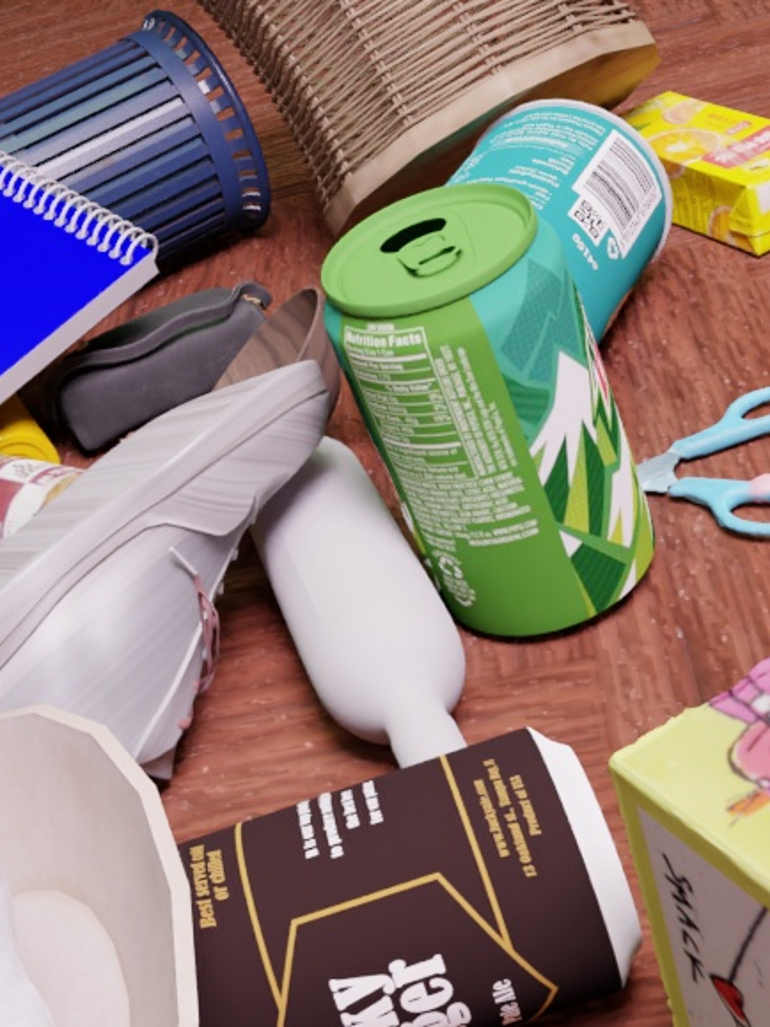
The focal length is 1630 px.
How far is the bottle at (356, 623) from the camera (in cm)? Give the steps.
Opposite edges: (312, 452), (460, 748)
Actual size: about 11.5 cm
Apparent size = sqrt((460 - 312)^2 + (748 - 452)^2) = 331 px
Distance = focal length * actual size / apparent size = 1630 * 11.5 / 331 = 56.6 cm
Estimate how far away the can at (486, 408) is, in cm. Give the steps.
Opposite edges: (406, 197), (580, 625)
Actual size: about 16.0 cm
Apparent size = sqrt((580 - 406)^2 + (625 - 197)^2) = 462 px
Distance = focal length * actual size / apparent size = 1630 * 16.0 / 462 = 56.5 cm
